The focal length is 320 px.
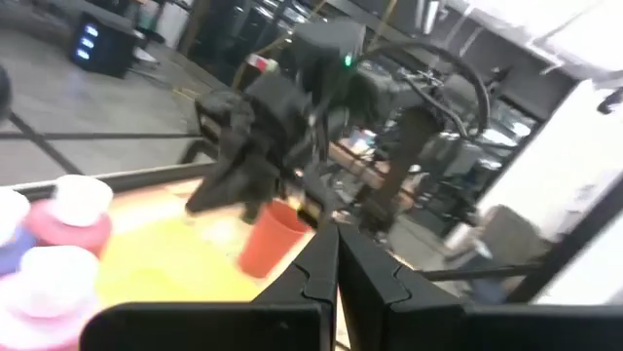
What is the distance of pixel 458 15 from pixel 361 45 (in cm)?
477.5

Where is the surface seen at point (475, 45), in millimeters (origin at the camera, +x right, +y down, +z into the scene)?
(2178, -1789, 4203)

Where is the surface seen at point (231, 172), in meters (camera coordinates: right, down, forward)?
(-0.077, -0.006, 0.294)

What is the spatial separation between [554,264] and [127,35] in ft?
12.894

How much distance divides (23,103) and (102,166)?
2.376 feet

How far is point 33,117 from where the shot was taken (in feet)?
6.622

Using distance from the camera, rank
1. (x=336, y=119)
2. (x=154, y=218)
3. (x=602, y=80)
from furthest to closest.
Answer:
(x=602, y=80) → (x=154, y=218) → (x=336, y=119)

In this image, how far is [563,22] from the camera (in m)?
3.493

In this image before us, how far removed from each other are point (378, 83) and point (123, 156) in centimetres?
234.5

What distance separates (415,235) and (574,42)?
2.881 meters

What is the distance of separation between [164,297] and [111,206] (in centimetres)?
17.0

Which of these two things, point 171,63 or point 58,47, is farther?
point 171,63

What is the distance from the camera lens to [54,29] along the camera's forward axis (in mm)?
3235

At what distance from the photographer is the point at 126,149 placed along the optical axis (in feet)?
7.621

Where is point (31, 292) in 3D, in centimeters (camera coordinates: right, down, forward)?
(-12.5, 5.1, 13.8)

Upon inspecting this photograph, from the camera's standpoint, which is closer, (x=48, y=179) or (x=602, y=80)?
(x=48, y=179)

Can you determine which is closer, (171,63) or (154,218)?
(154,218)

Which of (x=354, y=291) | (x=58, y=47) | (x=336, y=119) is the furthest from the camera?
(x=58, y=47)

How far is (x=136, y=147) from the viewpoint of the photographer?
2432mm

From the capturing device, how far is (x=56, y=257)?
0.491 feet

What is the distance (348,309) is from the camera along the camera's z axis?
0.091 metres

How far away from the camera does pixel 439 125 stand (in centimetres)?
57.5

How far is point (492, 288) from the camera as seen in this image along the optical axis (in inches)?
91.57

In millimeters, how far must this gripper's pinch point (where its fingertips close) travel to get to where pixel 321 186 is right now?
172

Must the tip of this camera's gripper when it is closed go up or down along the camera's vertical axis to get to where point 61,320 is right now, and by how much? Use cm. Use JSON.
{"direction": "down", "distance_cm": 4.9}

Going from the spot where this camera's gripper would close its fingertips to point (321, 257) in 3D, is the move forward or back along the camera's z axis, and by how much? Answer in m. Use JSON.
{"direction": "back", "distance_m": 0.032}

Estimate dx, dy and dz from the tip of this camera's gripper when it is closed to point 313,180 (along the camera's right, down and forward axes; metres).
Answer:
(-0.010, -0.017, 0.175)
